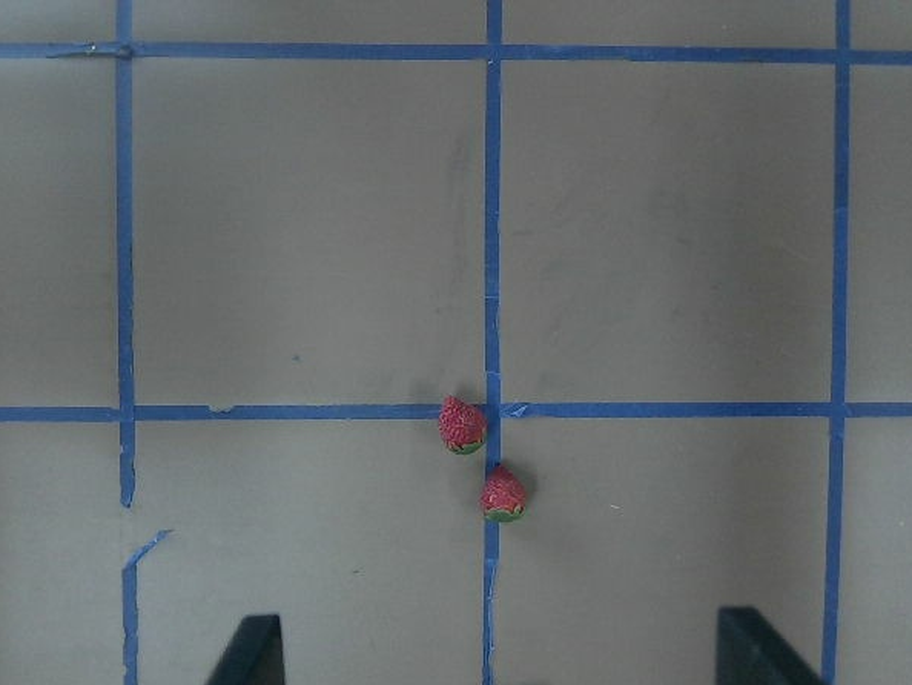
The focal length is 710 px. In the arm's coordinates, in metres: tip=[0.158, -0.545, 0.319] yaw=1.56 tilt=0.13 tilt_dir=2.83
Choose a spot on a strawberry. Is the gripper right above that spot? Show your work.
Strawberry: at (461, 421)
Spot straight below the gripper: (448, 465)
Gap right in the image ≈ 0.009 m
Gap up in the image ≈ 0.031 m
Image right, in the arm's axes = (cos(yaw), sin(yaw)) = (cos(1.56), sin(1.56)) = (0.011, 1.000)
Image up, in the arm's axes = (-sin(yaw), cos(yaw)) = (-1.000, 0.011)
Move = gap right × image right + gap up × image up = 0.009 × (0.011, 1.000) + 0.031 × (-1.000, 0.011) = (-0.031, 0.009) m
Goal = tip + move = (0.158, -0.545) + (-0.031, 0.009) = (0.127, -0.536) m
Distance to move = √((-0.031)² + 0.009²) = 0.032 m
Lined up (within 0.02 m)? 0.032 ≥ 0.02, so no
